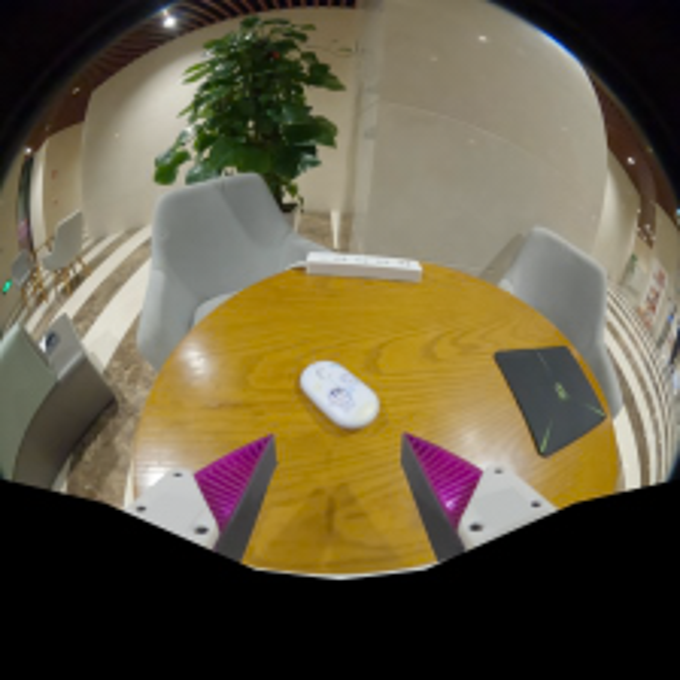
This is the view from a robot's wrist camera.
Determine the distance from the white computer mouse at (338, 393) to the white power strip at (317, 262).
Around 30.2 cm.

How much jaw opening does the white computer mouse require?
Just about 5.8 cm.

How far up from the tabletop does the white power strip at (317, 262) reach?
Its top is 2.8 cm up.

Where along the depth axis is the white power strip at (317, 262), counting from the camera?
Somewhere near 50.9 cm.

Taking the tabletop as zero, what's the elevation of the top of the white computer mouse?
Its top is 2.3 cm up.

